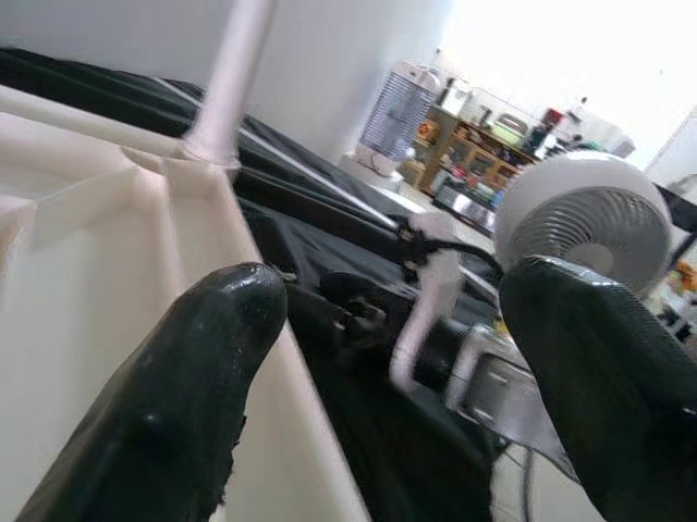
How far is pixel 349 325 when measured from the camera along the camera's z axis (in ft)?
1.026

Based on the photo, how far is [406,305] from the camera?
30.2cm

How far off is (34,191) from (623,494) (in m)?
0.334

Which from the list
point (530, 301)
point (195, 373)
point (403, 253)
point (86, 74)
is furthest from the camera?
point (86, 74)

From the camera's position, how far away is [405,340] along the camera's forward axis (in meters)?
0.288

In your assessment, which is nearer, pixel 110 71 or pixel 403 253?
pixel 403 253

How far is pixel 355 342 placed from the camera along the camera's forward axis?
308mm

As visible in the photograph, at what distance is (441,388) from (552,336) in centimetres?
21.9

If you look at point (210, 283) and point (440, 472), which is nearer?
point (210, 283)

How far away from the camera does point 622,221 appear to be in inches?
25.91

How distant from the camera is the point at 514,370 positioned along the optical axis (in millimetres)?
268

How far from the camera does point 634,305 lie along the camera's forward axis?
73 millimetres

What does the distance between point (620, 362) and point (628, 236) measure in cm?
70.3

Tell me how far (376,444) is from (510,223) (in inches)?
21.25

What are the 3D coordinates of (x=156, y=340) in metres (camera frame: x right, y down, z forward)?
(-0.030, 0.012, 0.066)

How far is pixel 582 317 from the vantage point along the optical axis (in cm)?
7.4

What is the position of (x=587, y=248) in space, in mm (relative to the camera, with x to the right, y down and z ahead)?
(358, -19, 681)

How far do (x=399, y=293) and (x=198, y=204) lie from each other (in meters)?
0.191

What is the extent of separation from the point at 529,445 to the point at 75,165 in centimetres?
36.0

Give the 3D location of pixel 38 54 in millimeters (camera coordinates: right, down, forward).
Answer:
(-377, -246, 524)

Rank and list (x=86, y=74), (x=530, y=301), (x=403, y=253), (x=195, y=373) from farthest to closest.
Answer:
1. (x=86, y=74)
2. (x=403, y=253)
3. (x=530, y=301)
4. (x=195, y=373)

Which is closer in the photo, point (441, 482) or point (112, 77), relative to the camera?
point (441, 482)

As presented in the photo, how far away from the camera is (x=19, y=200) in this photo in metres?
0.262
